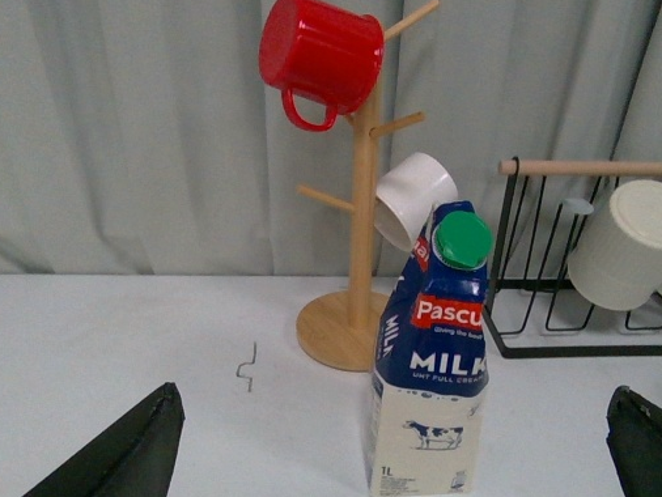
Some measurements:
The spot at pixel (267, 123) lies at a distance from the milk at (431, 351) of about 30.6cm.
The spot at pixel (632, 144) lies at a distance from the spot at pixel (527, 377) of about 26.7cm.
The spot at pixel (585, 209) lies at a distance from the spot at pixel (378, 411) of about 24.5cm.
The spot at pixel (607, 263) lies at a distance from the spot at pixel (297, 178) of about 30.2cm.
